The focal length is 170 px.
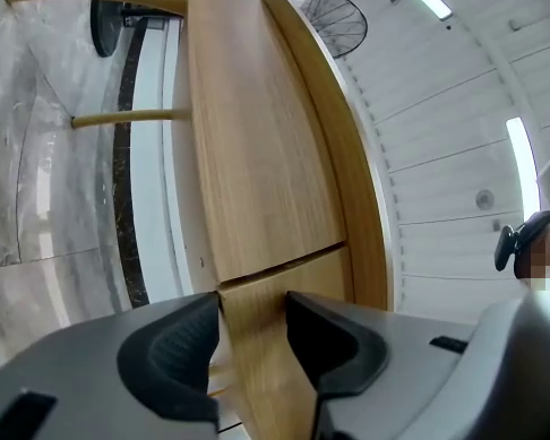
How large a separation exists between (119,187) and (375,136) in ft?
10.618

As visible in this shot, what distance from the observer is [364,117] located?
2.345 metres

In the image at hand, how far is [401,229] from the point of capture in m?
2.430

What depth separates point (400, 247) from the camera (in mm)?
2478

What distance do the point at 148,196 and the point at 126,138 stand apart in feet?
1.366

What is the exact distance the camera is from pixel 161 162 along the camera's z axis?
0.904m

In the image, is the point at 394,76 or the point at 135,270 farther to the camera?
the point at 394,76

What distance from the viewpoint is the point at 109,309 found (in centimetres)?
64.1

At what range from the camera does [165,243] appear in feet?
3.008

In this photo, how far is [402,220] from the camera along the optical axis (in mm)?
2395

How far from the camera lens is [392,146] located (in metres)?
2.289

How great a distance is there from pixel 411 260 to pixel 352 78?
3.204 m

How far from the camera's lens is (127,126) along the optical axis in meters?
0.774

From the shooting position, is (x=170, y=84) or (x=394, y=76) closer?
(x=170, y=84)

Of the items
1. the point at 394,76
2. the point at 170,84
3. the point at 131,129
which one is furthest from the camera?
the point at 394,76

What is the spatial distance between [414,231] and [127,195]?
3335 mm

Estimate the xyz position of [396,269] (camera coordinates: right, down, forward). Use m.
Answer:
(1.945, 0.810, 2.454)

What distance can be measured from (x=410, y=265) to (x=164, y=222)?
3232 millimetres

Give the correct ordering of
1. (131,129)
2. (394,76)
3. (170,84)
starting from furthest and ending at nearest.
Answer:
1. (394,76)
2. (170,84)
3. (131,129)

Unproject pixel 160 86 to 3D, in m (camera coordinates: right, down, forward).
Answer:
(-0.837, -0.994, 0.893)

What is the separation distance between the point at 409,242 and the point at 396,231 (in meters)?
0.263

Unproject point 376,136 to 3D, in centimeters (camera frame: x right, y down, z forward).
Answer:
(167.2, -132.3, 242.8)
